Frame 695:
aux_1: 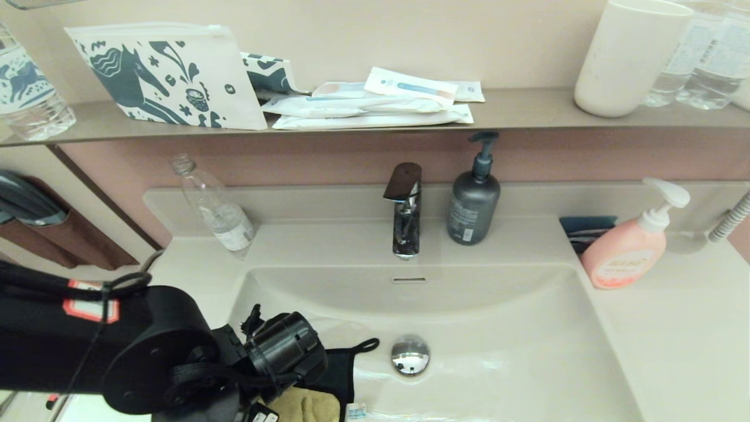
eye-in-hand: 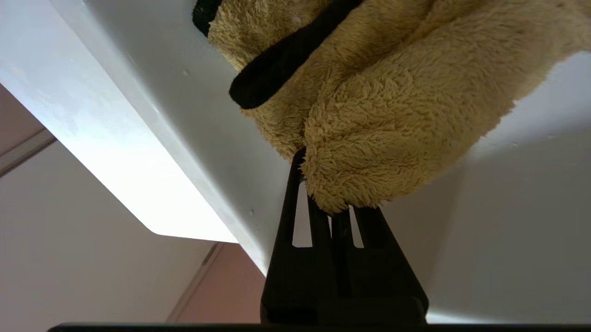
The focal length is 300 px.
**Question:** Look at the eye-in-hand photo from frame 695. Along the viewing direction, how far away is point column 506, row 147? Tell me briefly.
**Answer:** I'd say 182 mm.

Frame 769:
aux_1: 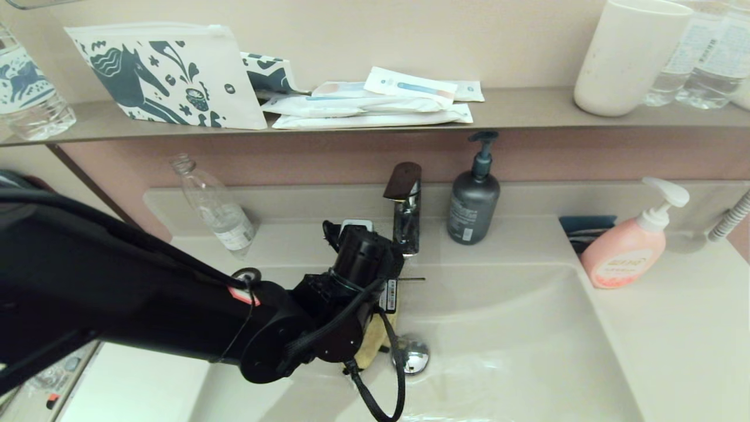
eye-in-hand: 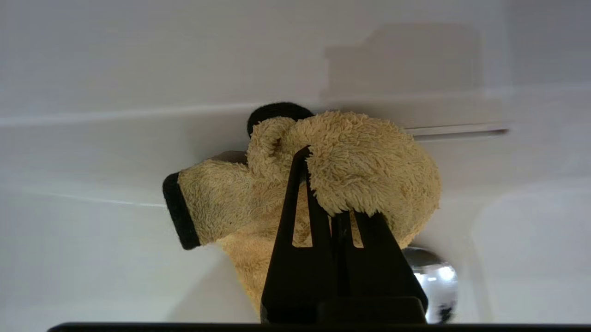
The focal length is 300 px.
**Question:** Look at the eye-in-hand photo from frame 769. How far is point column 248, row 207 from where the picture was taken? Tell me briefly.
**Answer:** Looks like 162 mm.

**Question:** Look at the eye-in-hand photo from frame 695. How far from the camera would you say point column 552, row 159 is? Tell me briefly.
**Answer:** 169 mm, roughly.

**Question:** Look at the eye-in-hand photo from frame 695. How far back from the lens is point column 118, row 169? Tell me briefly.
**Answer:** Maybe 305 mm.

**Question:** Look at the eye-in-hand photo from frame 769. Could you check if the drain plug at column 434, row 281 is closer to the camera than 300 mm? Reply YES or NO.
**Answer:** YES

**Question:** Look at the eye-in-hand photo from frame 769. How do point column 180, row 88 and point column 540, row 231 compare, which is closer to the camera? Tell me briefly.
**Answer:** Point column 180, row 88 sits closer.

